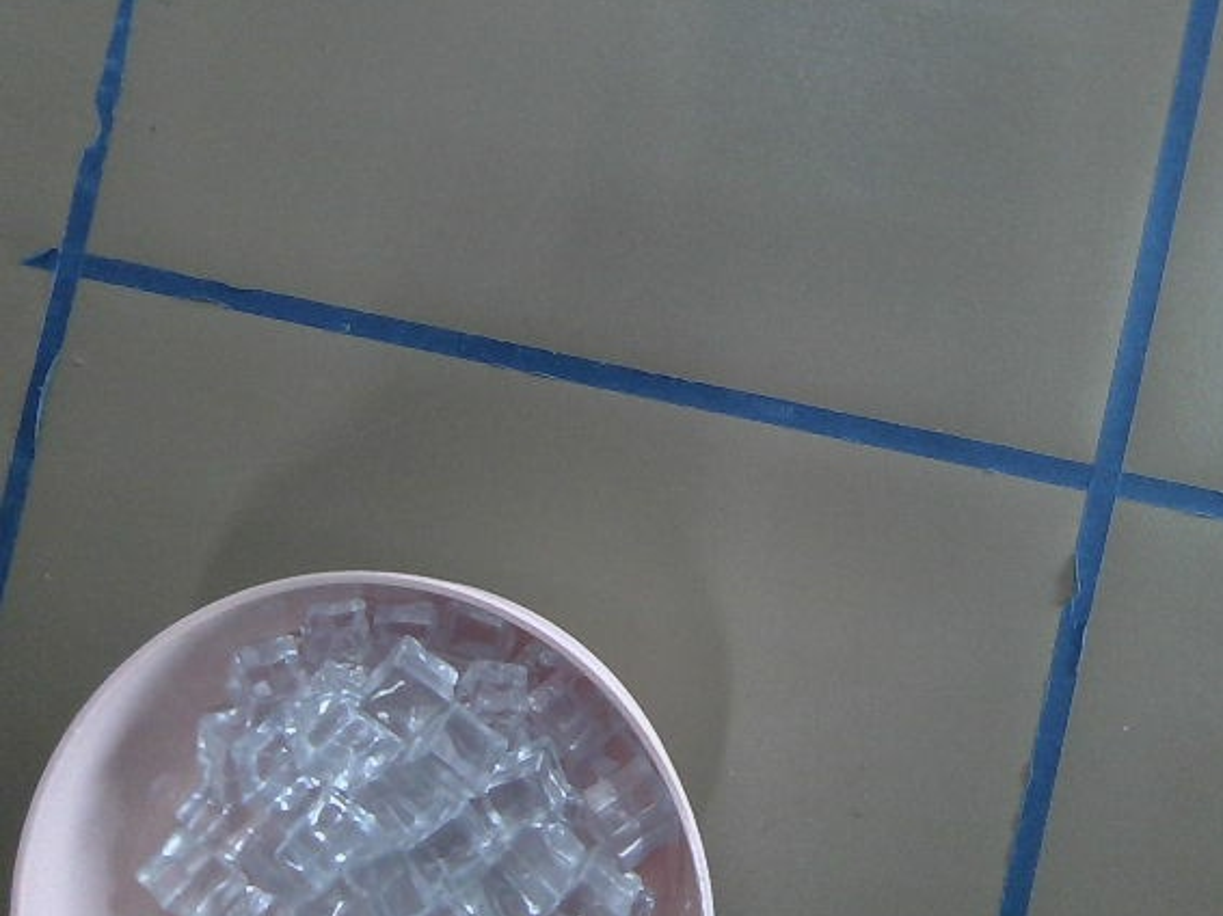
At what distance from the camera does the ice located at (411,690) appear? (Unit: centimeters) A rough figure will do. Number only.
31

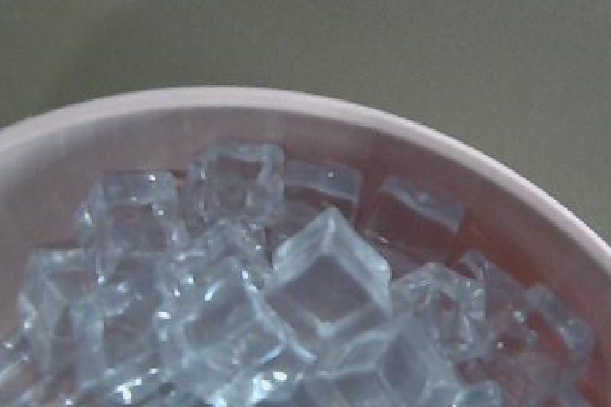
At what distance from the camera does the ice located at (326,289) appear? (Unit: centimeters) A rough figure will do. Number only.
16

